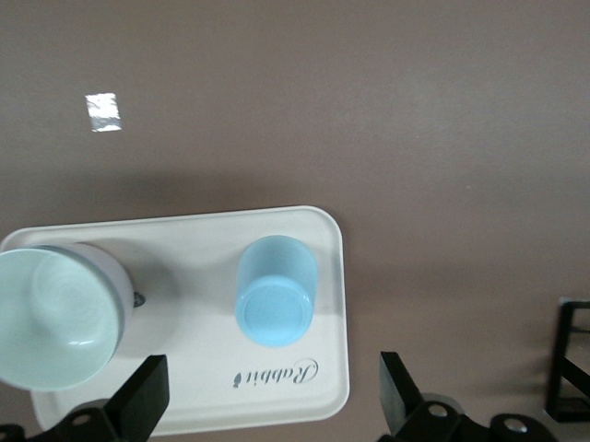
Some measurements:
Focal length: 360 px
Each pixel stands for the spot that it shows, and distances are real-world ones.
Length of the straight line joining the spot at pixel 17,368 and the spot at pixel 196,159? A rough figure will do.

226 millimetres

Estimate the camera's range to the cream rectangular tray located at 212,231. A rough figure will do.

327 millimetres

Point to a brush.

I'd need a view that shows the brush, and this one doesn't.

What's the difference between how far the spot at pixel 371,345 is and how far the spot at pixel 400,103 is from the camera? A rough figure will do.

49 millimetres

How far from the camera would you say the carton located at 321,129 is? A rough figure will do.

I don't see the carton anywhere in the frame.

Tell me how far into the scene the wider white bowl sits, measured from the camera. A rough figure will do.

322 millimetres

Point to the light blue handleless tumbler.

276,292

